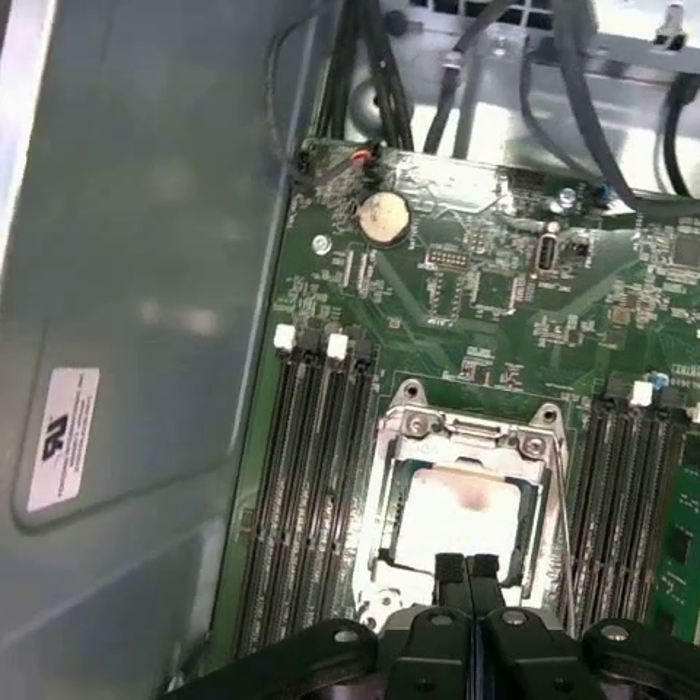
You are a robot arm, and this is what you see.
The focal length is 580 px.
The segment joining the green circuit board at pixel (x=554, y=314) and the cpu cover at pixel (x=467, y=432) has a length of 2.3 inches.
The real width of the round coin battery is roughly 0.8 inches.
